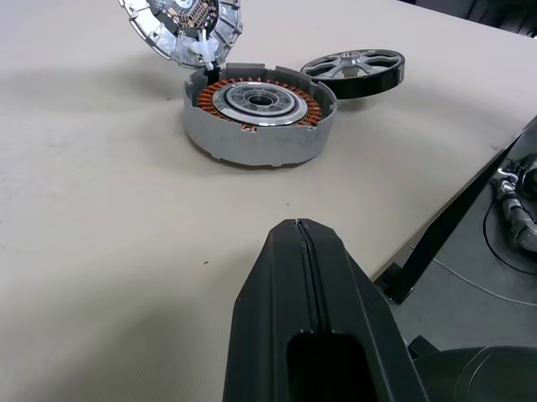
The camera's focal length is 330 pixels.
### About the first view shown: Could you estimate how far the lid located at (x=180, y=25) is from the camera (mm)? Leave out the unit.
207

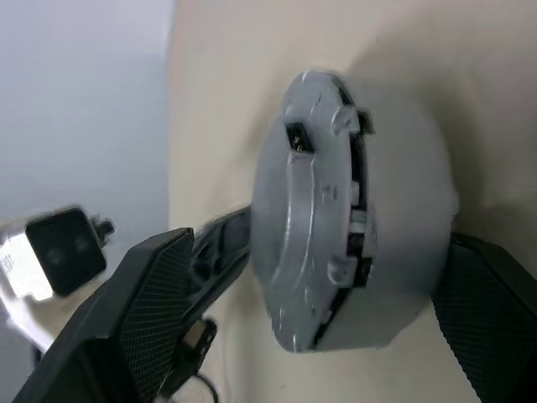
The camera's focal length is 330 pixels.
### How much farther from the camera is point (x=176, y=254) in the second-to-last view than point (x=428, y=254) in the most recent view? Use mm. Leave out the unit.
62

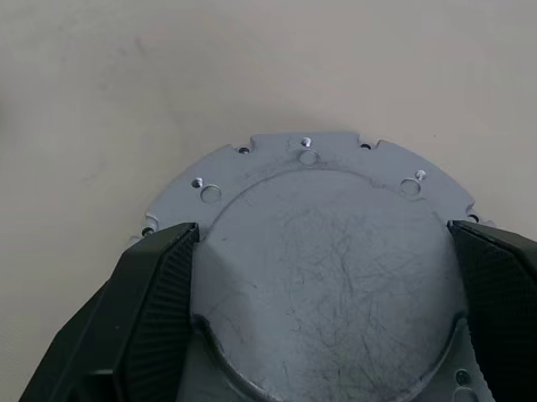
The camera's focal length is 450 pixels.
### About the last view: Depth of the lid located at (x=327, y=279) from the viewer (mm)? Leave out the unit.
90

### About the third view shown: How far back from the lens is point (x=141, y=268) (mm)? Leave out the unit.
74

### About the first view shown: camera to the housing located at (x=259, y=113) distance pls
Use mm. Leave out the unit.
189

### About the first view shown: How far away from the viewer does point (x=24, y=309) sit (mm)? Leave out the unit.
114

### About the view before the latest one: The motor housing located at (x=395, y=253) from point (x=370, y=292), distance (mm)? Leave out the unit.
11

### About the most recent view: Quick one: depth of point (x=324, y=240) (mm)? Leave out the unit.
95

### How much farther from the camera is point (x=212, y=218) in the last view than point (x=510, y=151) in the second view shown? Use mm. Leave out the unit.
23

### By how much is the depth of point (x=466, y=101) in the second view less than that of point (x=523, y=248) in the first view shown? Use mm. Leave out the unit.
1157

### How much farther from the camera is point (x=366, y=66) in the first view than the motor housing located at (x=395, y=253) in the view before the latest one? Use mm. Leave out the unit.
183

